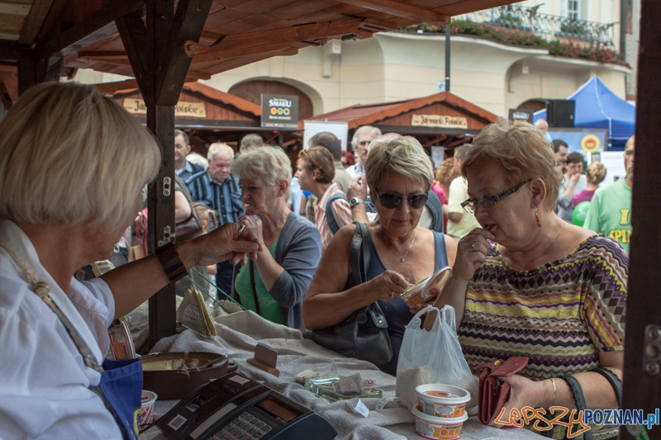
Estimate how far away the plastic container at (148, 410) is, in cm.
173.8
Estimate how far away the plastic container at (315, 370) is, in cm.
212.9
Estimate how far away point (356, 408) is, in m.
1.628
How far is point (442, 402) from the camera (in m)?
1.500
